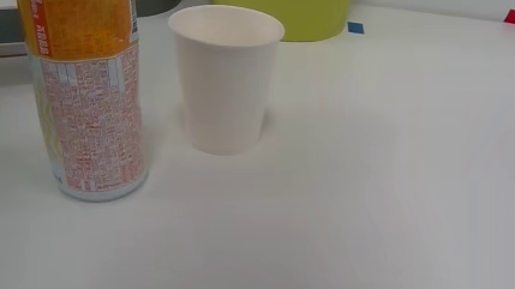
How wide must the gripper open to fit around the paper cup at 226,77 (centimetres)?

~5.8 cm.

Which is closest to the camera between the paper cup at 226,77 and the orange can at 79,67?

The orange can.

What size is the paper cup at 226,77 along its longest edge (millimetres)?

~99 mm.

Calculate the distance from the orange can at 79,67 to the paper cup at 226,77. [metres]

~0.086 m.

